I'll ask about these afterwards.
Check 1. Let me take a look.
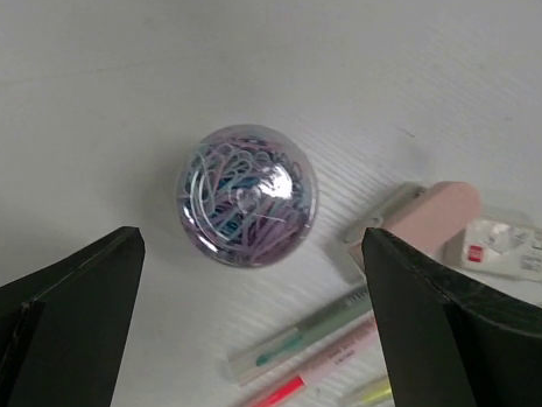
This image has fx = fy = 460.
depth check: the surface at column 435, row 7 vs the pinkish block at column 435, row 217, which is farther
Farther: the surface at column 435, row 7
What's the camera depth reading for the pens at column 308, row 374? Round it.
23 centimeters, roughly.
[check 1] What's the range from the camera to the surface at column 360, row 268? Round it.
Depth: 24 centimeters.
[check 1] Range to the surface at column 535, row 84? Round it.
28 centimeters or so.
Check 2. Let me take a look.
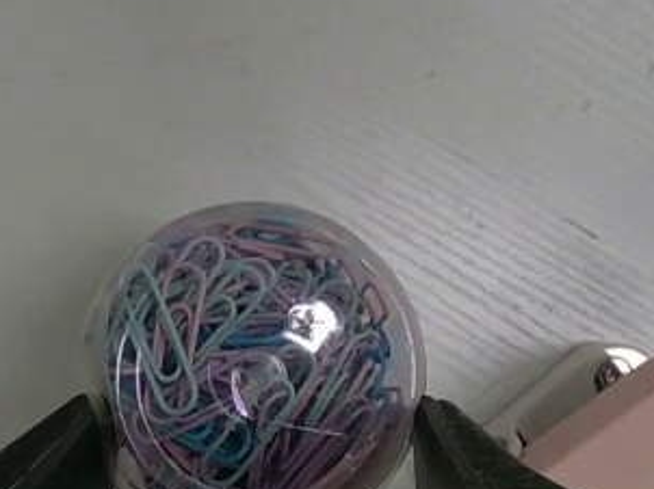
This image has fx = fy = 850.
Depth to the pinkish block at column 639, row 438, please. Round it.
17 centimeters, roughly.
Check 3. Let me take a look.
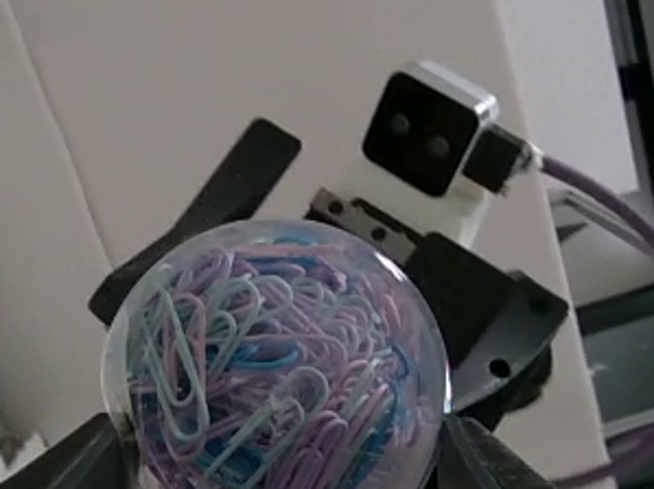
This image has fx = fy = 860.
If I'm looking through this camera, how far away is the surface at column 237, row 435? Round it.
About 13 centimeters.
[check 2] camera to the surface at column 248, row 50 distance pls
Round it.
Looks like 20 centimeters.
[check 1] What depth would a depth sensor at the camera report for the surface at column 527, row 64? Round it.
Around 28 centimeters.
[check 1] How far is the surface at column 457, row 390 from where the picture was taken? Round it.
Its depth is about 8 centimeters.
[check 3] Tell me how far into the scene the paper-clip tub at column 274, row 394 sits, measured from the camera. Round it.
That's 13 centimeters.
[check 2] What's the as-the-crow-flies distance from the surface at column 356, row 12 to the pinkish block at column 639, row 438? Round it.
Best guess: 11 centimeters.
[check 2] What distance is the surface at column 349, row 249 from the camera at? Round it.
Its depth is about 15 centimeters.
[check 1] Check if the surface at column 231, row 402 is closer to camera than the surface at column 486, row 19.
Yes
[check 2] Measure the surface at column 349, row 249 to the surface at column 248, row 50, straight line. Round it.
roughly 7 centimeters
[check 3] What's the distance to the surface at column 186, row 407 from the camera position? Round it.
13 centimeters from the camera.
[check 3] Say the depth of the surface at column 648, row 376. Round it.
About 385 centimeters from the camera.
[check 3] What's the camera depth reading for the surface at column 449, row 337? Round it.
It's roughly 31 centimeters from the lens.
